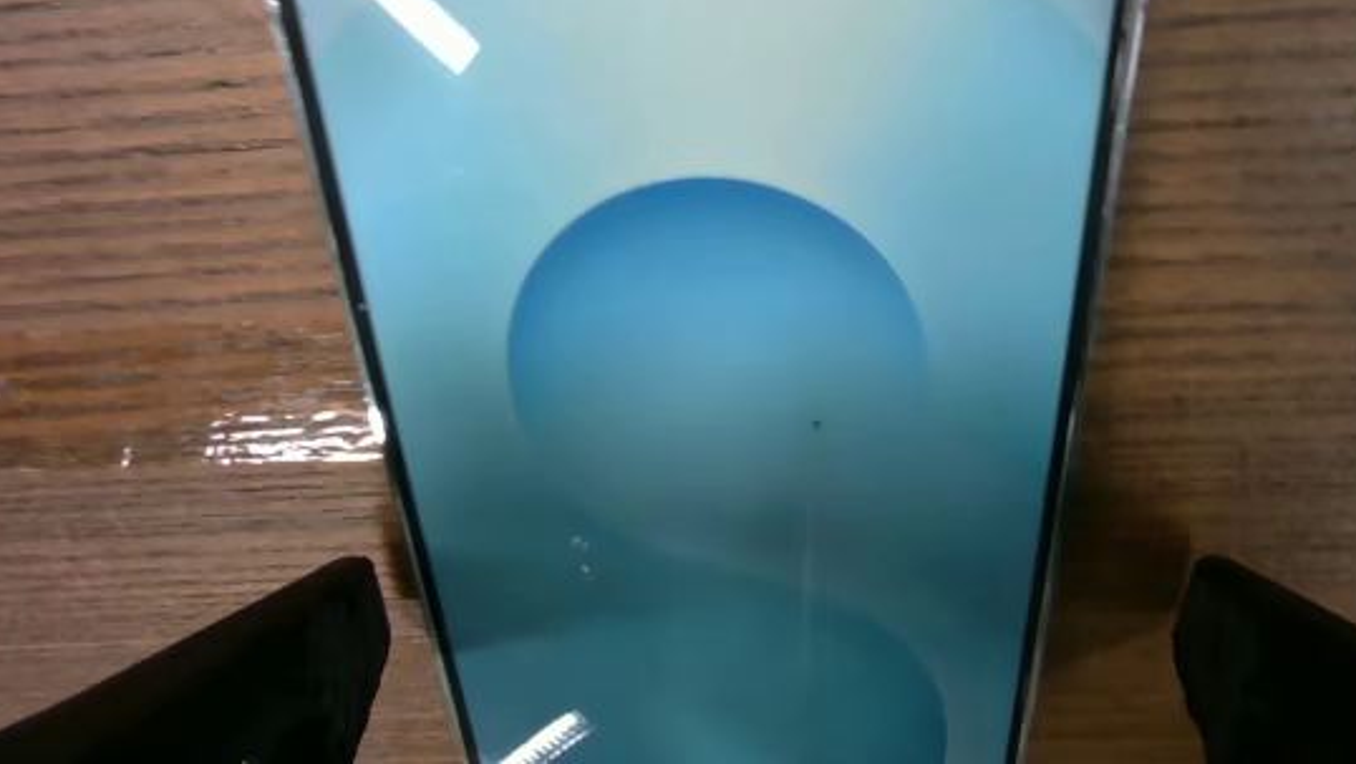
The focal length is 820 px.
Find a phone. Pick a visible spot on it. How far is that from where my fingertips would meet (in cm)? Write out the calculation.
Where the fingertips would meet: pixel (780, 601), depth ≈ 9.5 cm
Phone: pixel (717, 94), depth ≈ 7.3 cm
Forward = object depth - fingertip depth = 7.3 - 9.5 = -2.2 cm
Right of the fingertips ≈ -0.5 cm
Down from the fingertips ≈ -5.3 cm
Straight-line distance = √(forward² + right² + down²) = √((-2.2)² + (-0.5)² + (-5.3)²) = 5.8 cm
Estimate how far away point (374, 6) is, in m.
0.07
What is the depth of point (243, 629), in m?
0.07
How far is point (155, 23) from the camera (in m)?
0.08
